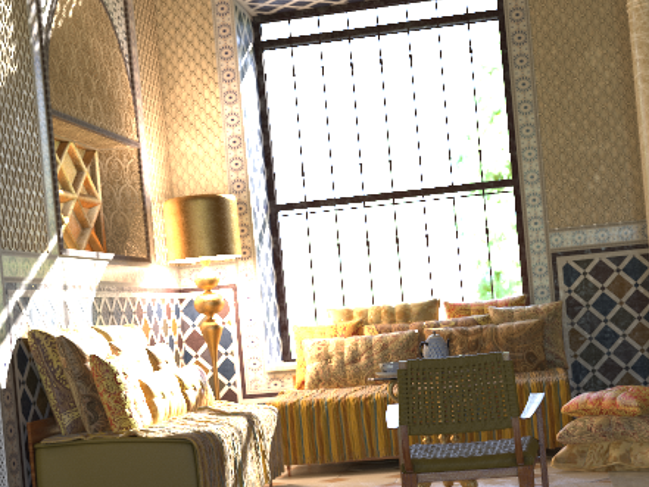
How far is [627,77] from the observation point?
13.3 meters

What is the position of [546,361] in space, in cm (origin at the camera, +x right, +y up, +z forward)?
(216, -115, 1273)

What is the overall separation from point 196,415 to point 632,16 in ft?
18.5

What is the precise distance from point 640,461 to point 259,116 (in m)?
6.20

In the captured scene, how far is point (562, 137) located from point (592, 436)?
3645 millimetres

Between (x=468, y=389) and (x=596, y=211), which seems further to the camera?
(x=596, y=211)

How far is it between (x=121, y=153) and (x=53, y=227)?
2.45 m

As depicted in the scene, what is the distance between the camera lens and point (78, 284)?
427 inches

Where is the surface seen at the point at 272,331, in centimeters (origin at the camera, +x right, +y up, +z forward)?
(-57, -97, 1429)

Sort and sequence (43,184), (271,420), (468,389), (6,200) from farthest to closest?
1. (271,420)
2. (43,184)
3. (6,200)
4. (468,389)

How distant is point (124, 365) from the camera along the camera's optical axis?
965 cm

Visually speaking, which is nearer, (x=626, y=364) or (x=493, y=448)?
(x=493, y=448)

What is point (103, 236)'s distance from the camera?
12408 mm

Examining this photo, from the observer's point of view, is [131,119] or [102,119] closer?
[102,119]

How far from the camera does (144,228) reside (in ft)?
42.3

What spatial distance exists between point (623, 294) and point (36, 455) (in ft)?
21.3

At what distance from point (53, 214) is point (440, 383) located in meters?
4.53

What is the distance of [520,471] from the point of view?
7.12m

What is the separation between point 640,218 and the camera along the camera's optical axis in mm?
13201

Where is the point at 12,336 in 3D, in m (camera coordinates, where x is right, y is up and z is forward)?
(-2.26, -0.67, 9.36)

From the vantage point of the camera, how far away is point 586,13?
43.9ft

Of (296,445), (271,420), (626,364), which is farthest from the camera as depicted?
(626,364)

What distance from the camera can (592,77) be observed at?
43.8 ft
